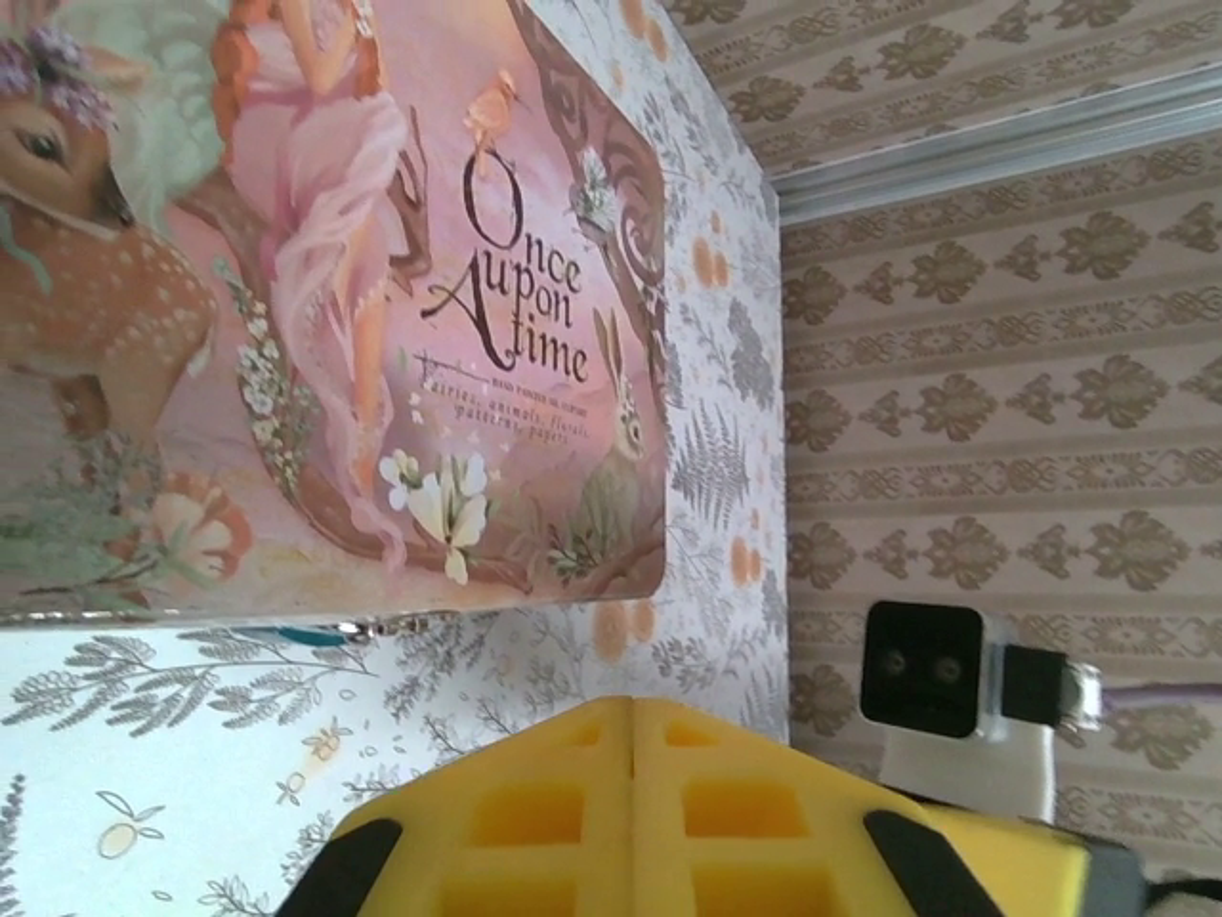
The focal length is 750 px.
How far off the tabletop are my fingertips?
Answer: approx. 15.9 centimetres
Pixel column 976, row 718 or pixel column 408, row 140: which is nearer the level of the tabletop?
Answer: pixel column 408, row 140
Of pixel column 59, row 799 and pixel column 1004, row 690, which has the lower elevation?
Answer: pixel column 59, row 799
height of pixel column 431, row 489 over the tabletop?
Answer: approx. 8.4 centimetres
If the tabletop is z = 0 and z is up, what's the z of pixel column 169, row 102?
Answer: approx. 8.7 centimetres
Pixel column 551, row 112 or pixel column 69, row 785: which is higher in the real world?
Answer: pixel column 551, row 112
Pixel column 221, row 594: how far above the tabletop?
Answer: approx. 8.6 centimetres
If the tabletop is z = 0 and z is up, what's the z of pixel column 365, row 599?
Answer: approx. 8.5 centimetres
